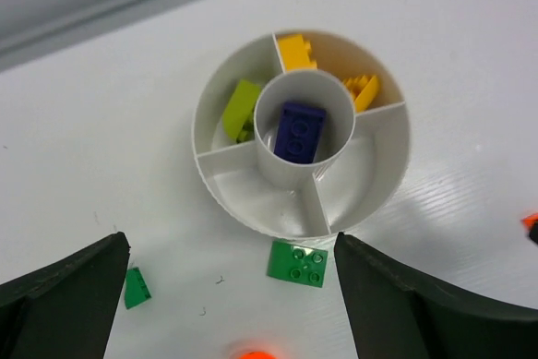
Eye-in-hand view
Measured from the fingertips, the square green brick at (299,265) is 17.1 cm away.
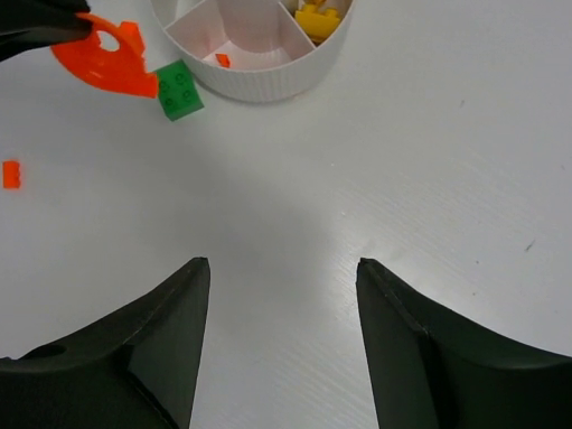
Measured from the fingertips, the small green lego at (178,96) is 26.2 cm away.
